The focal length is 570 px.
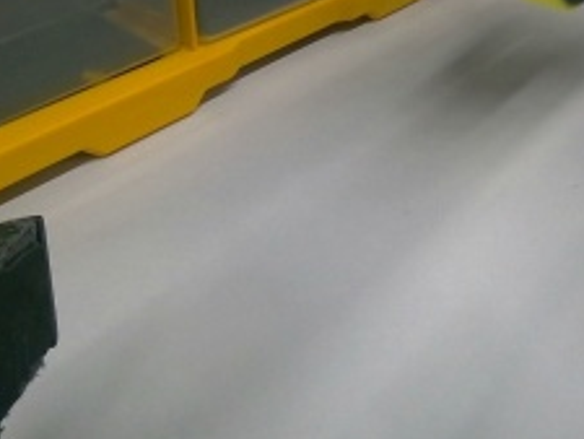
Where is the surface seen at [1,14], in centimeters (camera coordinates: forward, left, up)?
(18.5, 9.8, 6.9)

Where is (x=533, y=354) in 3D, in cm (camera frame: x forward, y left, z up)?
(17.5, -7.4, -4.1)

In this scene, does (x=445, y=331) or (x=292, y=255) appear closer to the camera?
(x=445, y=331)

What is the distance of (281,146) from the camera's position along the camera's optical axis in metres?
0.248

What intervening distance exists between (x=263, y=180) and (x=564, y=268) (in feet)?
0.383

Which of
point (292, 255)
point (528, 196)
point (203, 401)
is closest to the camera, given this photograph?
point (203, 401)

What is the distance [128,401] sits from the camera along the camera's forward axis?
16.1 cm

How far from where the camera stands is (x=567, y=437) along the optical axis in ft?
0.515

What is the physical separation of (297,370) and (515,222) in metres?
0.106

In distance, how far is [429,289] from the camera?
0.193m

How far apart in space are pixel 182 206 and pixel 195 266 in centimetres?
3.2

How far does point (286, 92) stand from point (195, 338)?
0.478 feet

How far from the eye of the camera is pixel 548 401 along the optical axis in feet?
0.539

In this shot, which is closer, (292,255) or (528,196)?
(292,255)

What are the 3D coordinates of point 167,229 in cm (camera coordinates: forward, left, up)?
(20.9, 4.7, -0.4)

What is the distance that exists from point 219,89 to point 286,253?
113mm

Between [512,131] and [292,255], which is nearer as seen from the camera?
[292,255]

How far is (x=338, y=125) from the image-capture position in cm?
26.0

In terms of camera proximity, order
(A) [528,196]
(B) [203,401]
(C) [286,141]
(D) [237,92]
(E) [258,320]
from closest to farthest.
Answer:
(B) [203,401] < (E) [258,320] < (A) [528,196] < (C) [286,141] < (D) [237,92]

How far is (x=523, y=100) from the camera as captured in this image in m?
0.280

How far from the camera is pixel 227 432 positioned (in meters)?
0.155

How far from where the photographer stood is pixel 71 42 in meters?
0.210

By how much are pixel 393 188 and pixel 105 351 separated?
126 mm
